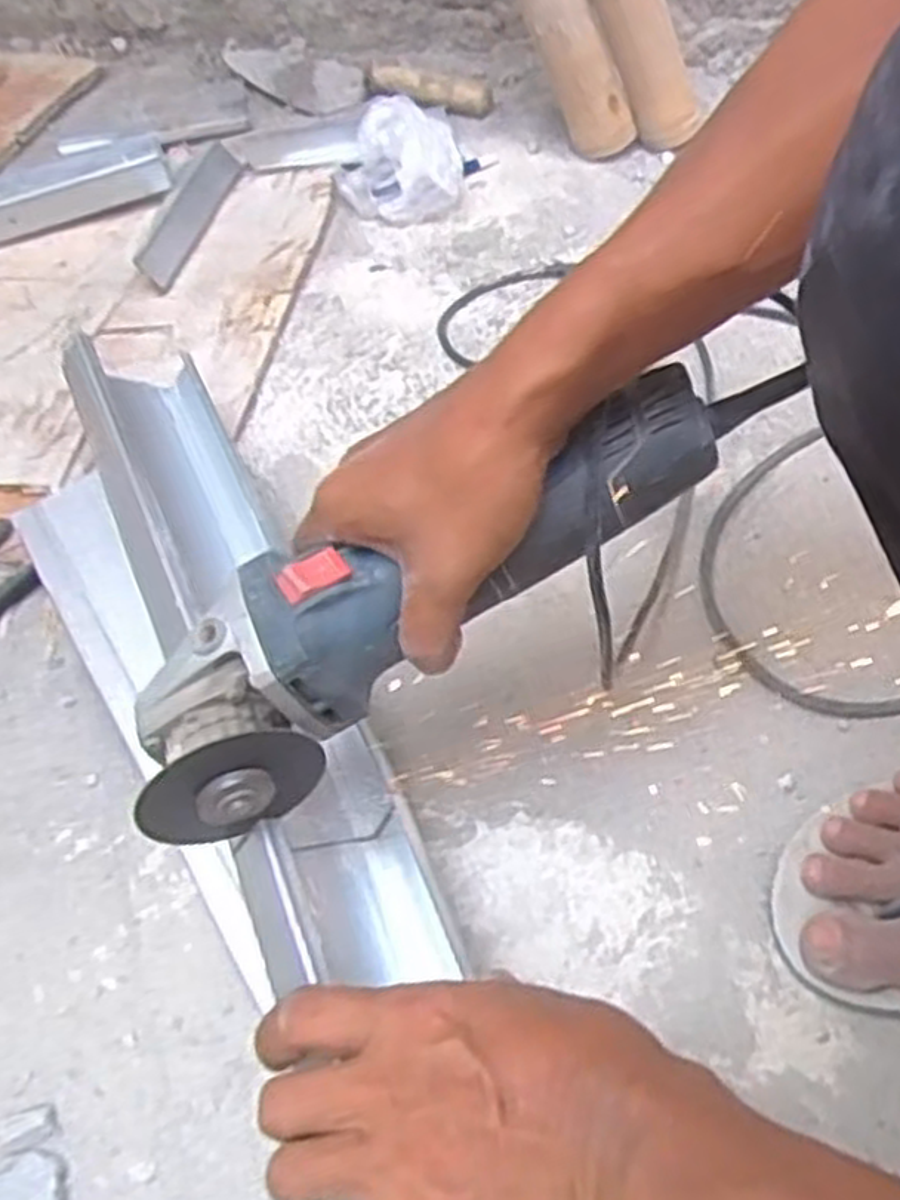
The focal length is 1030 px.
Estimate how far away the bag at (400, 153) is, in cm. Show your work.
Opposite edges: (400, 96), (400, 226)
True span ≈ 11.6 cm
Span in the image = 226 - 96 = 130 px
Distance = focal length × true span / span in the image = 1030 × 11.6 / 130 = 91.9 cm
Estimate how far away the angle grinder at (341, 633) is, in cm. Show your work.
Opposite edges: (182, 846), (784, 372)
True span ≈ 32.4 cm
Span in the image = √((784 - 182)² + (846 - 372)²) = 766 px
Distance = focal length × true span / span in the image = 1030 × 32.4 / 766 = 43.6 cm
